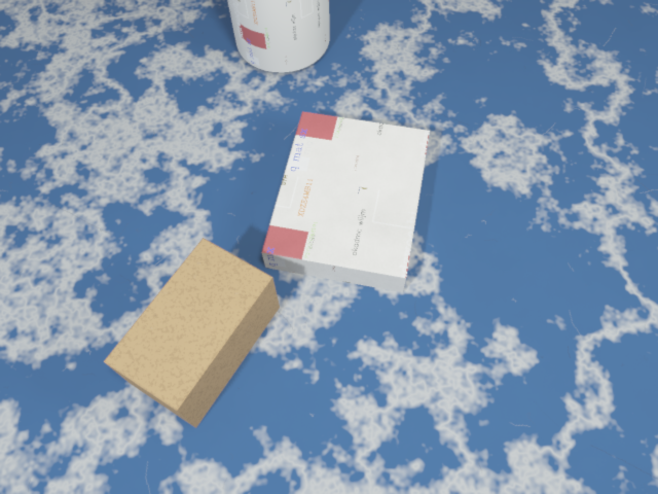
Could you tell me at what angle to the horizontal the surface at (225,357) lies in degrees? roughly 90 deg
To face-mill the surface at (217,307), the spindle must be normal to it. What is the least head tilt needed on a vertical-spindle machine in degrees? roughly 0 deg
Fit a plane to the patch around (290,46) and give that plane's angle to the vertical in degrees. roughly 0 deg
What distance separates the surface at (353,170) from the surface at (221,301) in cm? roughly 12.8 cm
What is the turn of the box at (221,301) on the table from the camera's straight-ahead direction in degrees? roughly 33 deg
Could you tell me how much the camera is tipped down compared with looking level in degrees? roughly 62 deg
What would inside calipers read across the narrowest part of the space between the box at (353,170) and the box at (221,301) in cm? roughly 1.8 cm
